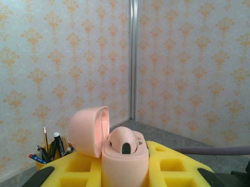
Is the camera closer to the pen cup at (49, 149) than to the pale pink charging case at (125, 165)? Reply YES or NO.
NO.

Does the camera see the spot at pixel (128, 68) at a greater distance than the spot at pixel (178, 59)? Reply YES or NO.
YES.

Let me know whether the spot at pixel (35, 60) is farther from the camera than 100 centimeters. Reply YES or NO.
NO.

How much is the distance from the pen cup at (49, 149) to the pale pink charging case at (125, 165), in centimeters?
Just about 41.7 centimeters.

